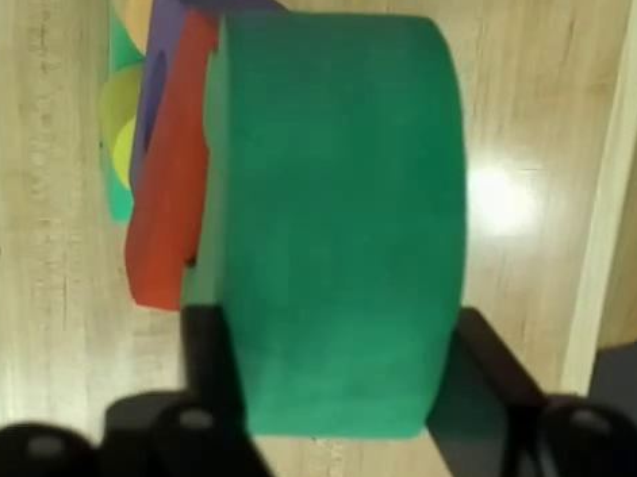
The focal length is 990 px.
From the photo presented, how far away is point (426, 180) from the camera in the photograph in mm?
162

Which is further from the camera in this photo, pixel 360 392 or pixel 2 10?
pixel 2 10

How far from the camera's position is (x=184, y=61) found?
0.873 feet

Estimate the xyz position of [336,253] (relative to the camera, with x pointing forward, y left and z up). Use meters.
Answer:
(0.159, -0.002, -0.002)

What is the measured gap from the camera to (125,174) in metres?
0.372

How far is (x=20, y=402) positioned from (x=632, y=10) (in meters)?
0.412

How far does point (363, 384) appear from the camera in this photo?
165 mm

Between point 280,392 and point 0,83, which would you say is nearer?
point 280,392

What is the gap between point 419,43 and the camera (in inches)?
6.97

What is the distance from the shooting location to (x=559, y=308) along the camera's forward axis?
0.646 meters

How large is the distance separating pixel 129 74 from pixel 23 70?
0.339 feet

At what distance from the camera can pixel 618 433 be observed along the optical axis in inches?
5.16

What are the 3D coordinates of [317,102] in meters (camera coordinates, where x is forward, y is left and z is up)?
(0.164, 0.001, 0.022)

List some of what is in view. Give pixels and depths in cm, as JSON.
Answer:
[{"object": "solid green half-round block", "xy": [341, 199], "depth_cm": 15.9}]

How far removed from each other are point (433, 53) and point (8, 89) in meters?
0.375

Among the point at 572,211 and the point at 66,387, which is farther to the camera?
the point at 572,211

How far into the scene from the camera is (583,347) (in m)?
0.662
